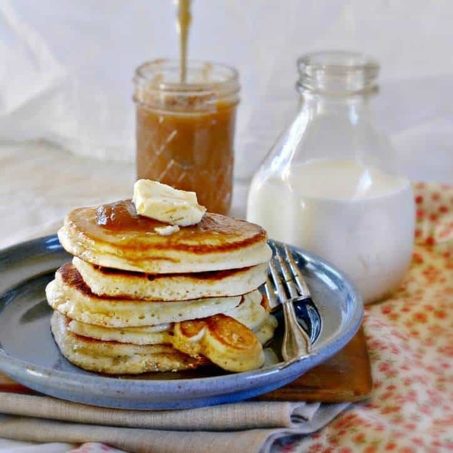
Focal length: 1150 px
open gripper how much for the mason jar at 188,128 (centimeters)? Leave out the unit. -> 7.2
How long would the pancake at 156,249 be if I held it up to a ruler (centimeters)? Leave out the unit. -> 10.6
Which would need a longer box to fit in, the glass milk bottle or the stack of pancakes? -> glass milk bottle
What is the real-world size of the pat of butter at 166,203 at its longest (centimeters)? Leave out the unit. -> 3.7
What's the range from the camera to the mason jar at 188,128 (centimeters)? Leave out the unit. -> 81.9
